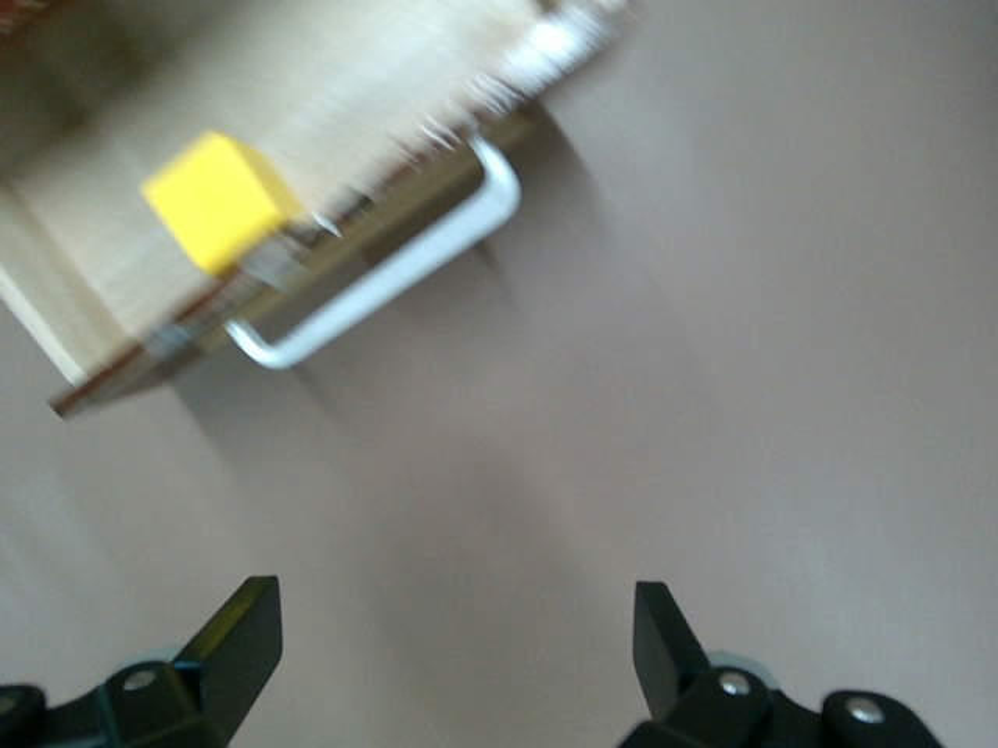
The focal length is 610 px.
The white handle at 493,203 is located 0.200 m from the end effector's fingertips.
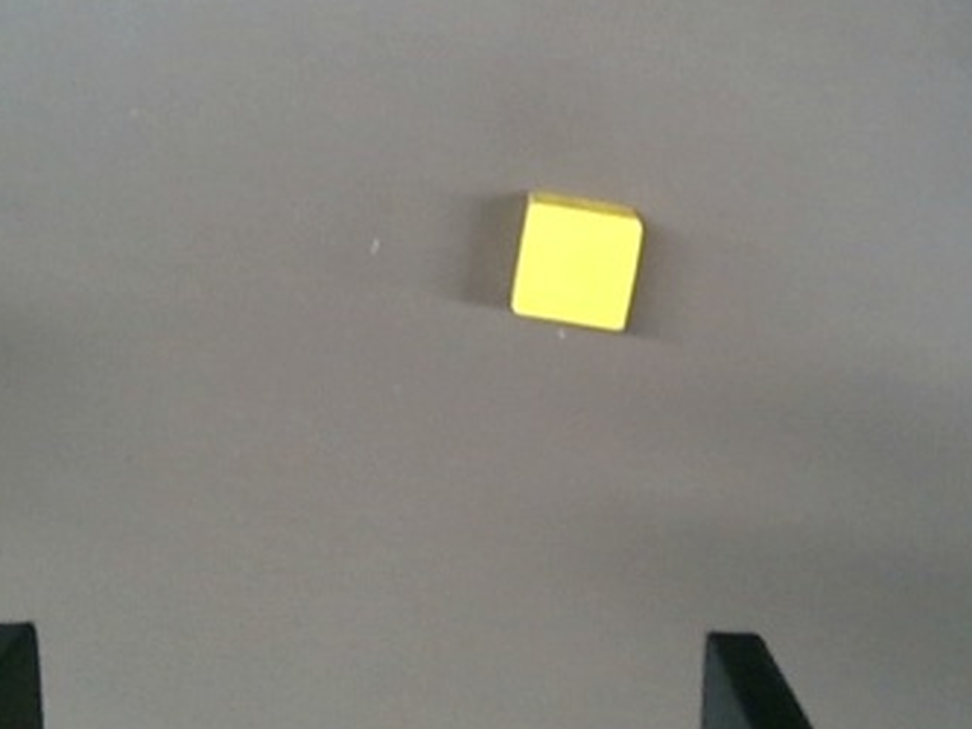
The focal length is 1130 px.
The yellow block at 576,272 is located 0.333 m from the end effector's fingertips.
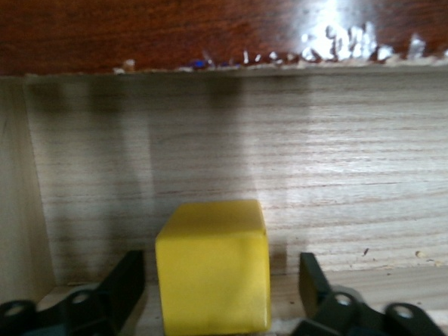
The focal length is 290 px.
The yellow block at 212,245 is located 0.044 m from the end effector's fingertips.
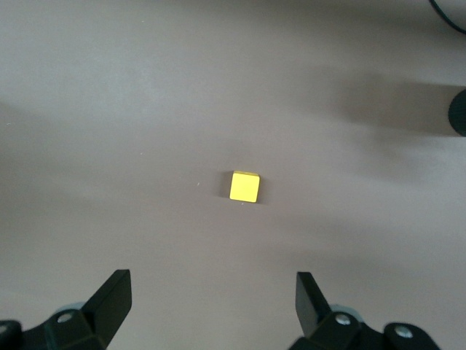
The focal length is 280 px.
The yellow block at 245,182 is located 0.364 m from the end effector's fingertips.
